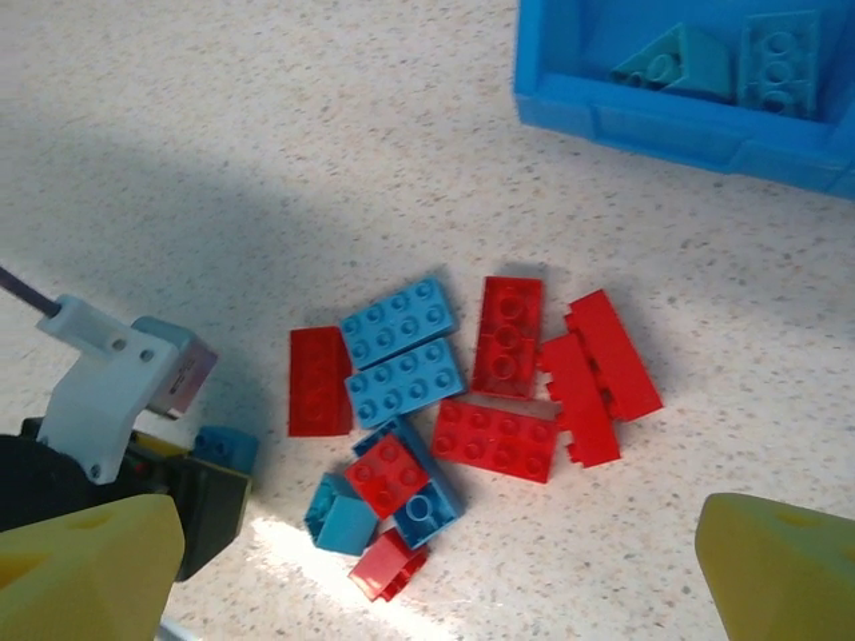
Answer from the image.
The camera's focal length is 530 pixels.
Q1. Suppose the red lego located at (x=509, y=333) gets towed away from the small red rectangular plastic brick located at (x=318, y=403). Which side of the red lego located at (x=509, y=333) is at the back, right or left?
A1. left

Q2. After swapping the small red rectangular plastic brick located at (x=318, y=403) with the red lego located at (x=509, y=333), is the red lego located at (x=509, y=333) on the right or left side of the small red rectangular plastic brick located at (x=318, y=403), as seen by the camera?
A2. left

